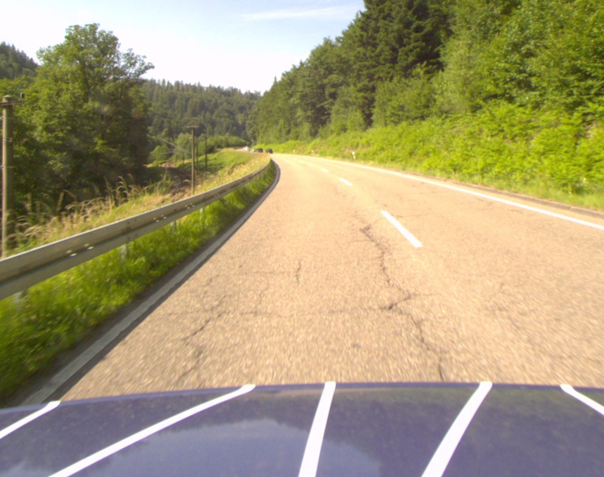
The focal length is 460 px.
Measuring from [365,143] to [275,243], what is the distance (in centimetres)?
3771

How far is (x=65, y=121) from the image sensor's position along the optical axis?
63.8 m

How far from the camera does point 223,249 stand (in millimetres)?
8330

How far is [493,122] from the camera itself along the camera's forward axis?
20.6 m

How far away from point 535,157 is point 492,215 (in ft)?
24.2

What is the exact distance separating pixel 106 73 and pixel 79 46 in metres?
6.97

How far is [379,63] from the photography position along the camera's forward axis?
4940 centimetres

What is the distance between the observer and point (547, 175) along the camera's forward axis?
1329 centimetres

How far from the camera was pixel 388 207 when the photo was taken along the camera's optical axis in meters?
12.5

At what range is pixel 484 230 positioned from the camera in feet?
28.9

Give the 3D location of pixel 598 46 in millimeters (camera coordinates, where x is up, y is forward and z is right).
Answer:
(6525, 14324, 10261)

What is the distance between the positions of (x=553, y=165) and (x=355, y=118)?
49.9 metres

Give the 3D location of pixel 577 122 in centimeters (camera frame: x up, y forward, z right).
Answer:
(392, 1479, 951)

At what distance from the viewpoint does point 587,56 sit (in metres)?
15.0

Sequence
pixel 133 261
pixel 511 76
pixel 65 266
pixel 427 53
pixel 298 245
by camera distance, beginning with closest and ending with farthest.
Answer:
pixel 65 266 < pixel 133 261 < pixel 298 245 < pixel 511 76 < pixel 427 53

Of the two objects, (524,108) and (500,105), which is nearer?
(524,108)

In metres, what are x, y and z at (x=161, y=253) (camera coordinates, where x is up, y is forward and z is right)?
(-0.17, 7.08, -2.04)

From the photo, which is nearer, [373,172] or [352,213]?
[352,213]

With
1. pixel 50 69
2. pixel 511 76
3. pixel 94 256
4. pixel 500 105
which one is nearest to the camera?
pixel 94 256

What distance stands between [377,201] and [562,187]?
5089 millimetres

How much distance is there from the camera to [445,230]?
8.92m

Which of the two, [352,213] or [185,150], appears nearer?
[352,213]

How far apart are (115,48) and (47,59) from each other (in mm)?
12433
